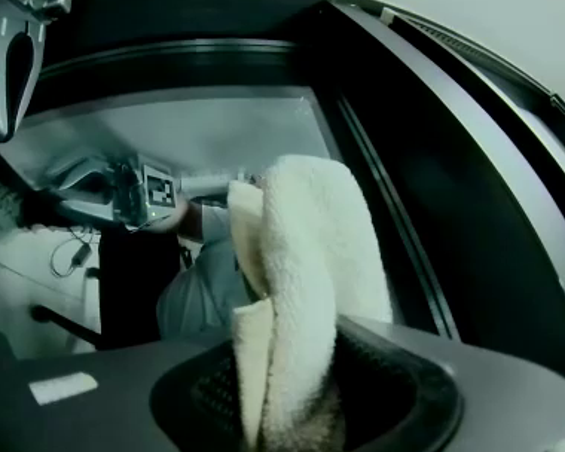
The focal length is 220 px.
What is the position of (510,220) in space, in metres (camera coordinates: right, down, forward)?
(0.124, 0.000, 0.087)

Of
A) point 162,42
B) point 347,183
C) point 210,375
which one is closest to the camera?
point 210,375

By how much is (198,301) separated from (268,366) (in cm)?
50.7

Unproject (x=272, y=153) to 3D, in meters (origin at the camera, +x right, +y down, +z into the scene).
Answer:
(-0.029, -0.195, 0.591)

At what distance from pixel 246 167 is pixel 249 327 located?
0.591 meters

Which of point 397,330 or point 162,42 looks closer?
point 397,330

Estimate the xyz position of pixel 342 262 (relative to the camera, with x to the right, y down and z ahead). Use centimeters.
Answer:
(3.0, 1.9, 11.0)

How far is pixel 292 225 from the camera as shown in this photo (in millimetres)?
107

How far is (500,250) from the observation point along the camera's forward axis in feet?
0.313

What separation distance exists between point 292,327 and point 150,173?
34.4 centimetres

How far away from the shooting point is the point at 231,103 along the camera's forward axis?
40.7 centimetres

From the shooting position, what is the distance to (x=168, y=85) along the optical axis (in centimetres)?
33.8

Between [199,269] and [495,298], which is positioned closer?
[495,298]

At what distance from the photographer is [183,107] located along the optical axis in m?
0.398

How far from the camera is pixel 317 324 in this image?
0.096m

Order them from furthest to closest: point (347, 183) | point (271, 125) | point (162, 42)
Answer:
point (271, 125), point (162, 42), point (347, 183)

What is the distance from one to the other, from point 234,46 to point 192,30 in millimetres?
69

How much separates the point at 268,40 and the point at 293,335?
1.296 ft

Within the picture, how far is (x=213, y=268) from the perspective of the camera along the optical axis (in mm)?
589

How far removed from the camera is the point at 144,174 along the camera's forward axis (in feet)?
1.051

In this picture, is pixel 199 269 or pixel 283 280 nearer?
pixel 283 280

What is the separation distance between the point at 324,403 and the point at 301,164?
123 mm

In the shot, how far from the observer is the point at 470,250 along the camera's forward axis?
0.381ft
